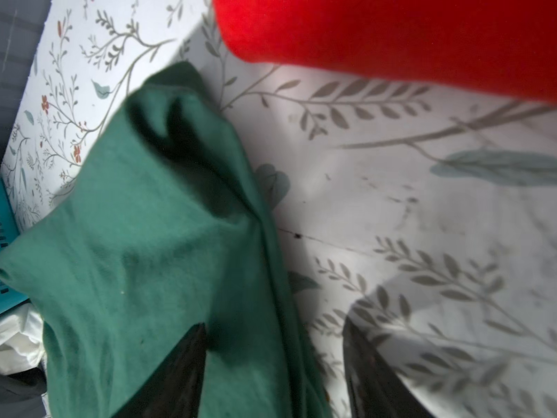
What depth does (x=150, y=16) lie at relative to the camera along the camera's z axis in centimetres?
12.6

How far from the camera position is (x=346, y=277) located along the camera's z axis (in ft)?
0.303

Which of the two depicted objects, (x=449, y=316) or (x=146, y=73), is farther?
(x=146, y=73)

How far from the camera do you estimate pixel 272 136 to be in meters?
0.099

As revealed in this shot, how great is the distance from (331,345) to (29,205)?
0.431 m

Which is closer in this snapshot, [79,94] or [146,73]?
[146,73]

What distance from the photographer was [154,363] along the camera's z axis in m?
0.114

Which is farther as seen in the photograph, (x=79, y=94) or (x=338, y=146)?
(x=79, y=94)

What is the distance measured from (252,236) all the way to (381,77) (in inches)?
2.66

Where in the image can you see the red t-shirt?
[423, 44]

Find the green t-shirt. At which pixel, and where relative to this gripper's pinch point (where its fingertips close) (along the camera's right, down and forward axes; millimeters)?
[155,235], offset (-57, -37, 17)

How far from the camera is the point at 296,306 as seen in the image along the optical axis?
0.107m

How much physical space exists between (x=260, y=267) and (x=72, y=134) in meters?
0.224

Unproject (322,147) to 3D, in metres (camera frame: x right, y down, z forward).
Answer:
(0.017, -0.022, 0.088)

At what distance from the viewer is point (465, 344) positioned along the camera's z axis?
0.246ft

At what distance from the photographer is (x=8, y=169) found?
347mm

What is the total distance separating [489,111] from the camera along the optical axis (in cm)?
6.3

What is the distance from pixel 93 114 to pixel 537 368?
0.877 ft

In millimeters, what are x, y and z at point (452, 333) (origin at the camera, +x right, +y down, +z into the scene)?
(56, 37, 77)
